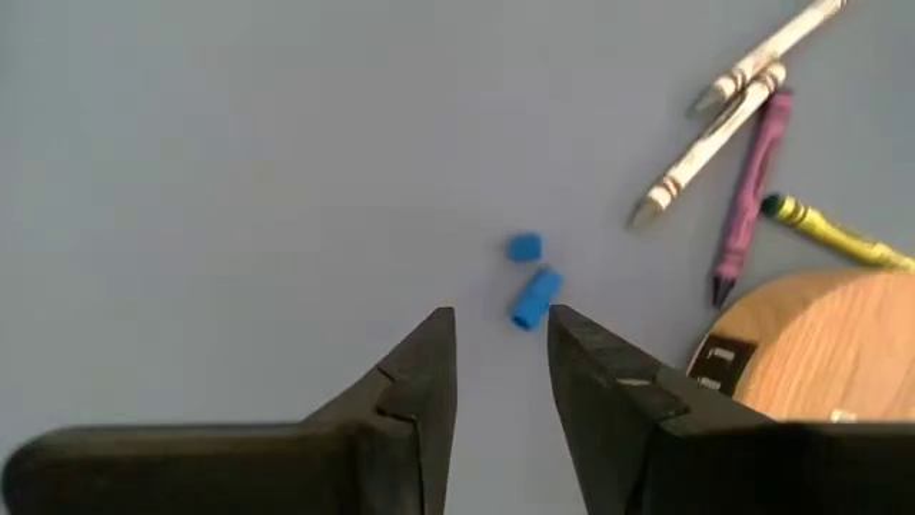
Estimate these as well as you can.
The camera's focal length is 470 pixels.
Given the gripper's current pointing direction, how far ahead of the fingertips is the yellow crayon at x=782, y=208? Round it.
Roughly 0.08 metres

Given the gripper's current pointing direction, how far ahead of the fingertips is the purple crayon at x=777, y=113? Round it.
Roughly 0.10 metres

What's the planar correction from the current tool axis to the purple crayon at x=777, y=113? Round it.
Right by 0.12 metres; up by 0.04 metres

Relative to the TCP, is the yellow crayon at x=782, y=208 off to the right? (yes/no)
Yes

